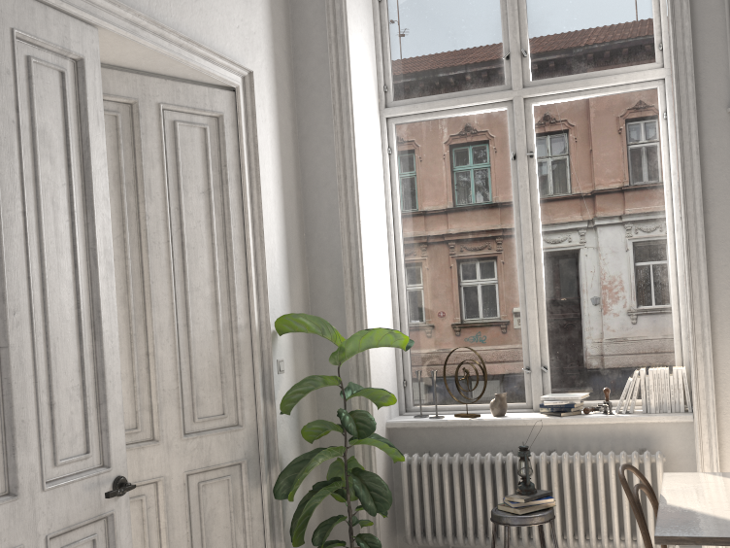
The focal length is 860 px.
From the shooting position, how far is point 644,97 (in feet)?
16.4

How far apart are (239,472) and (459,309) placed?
1.76 meters

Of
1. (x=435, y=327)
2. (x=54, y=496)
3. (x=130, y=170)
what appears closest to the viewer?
(x=54, y=496)

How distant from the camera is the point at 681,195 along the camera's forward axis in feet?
14.5

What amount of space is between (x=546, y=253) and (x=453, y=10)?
1.62m

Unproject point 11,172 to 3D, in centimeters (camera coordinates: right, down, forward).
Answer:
(-121, -35, 304)

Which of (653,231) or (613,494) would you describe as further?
(653,231)

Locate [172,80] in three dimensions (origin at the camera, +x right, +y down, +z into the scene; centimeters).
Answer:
(-94, -95, 432)

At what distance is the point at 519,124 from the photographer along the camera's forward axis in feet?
17.1

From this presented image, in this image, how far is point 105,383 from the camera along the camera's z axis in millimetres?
3393

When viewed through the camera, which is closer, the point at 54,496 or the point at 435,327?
the point at 54,496

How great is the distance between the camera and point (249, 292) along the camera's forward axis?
4507 millimetres

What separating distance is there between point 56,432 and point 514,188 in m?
3.12

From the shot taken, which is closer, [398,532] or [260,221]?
[260,221]

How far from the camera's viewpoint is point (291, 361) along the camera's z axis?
16.1ft

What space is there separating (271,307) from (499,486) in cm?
164

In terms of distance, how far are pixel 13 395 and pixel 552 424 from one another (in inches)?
118

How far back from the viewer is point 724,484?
3.55 metres

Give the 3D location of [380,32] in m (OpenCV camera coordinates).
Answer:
(0.10, -1.53, 5.56)

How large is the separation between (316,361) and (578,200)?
1.84 m

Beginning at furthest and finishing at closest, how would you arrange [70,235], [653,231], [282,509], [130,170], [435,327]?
1. [435,327]
2. [653,231]
3. [282,509]
4. [130,170]
5. [70,235]

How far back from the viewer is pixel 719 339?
4.35 metres

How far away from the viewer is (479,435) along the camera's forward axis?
5.06 metres
